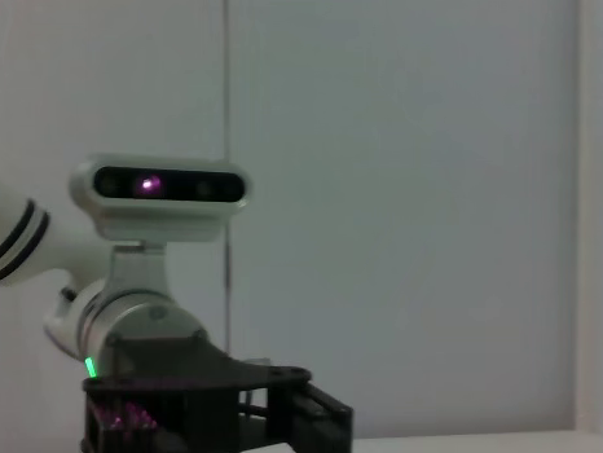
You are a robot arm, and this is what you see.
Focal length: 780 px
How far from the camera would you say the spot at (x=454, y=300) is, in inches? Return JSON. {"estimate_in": 33.1}
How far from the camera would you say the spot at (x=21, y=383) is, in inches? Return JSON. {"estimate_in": 30.4}
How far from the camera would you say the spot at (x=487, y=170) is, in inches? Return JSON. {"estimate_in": 32.8}
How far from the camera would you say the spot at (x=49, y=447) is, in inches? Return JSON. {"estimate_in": 30.8}
